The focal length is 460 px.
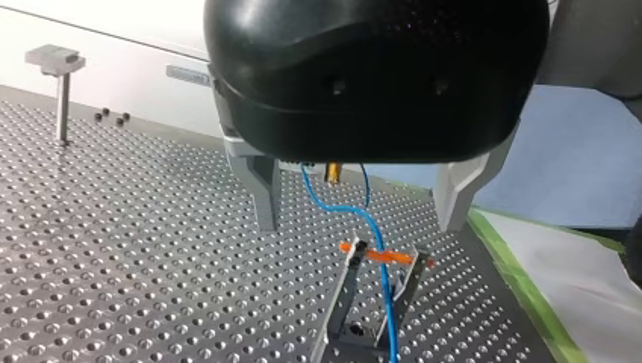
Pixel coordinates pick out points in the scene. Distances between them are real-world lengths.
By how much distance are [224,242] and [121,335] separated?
6.03 inches

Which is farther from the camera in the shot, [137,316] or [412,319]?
[412,319]

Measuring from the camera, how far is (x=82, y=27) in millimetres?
1030

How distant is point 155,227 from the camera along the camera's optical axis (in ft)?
1.471

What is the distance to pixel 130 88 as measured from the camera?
1.095 m

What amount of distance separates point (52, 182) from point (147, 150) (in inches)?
5.96

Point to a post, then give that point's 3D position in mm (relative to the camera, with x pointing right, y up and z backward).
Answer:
[345, 301], at (8, -42, -181)

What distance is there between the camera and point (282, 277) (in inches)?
16.92

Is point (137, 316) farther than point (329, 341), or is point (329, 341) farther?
point (137, 316)

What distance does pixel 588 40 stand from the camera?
109.6 centimetres

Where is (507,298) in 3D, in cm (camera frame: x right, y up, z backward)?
(20.3, -11.5, -51.6)

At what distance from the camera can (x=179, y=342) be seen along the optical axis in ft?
1.063

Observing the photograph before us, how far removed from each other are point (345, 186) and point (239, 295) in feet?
1.092

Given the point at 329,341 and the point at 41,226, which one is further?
the point at 41,226

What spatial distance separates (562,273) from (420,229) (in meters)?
0.205

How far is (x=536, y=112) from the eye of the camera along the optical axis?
3.524 ft

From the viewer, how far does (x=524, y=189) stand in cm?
88.0

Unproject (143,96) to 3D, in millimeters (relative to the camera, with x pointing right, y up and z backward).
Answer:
(-438, 239, -1104)
